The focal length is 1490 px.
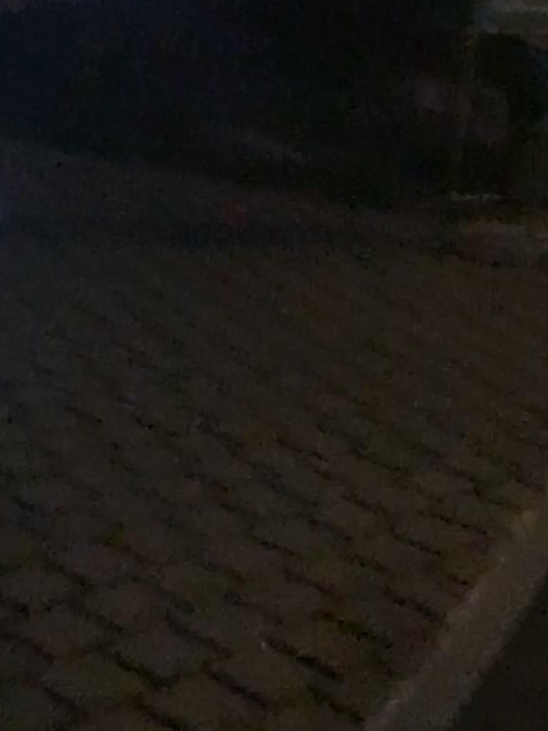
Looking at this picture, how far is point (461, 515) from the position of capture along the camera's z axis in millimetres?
3851

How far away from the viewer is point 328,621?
3214mm

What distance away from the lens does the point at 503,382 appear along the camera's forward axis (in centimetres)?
501

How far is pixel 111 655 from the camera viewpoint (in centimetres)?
298

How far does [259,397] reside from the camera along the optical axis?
15.2 ft

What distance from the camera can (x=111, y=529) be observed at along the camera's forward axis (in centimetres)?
358

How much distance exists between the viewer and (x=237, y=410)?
14.7 feet

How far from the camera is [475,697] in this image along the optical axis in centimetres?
296
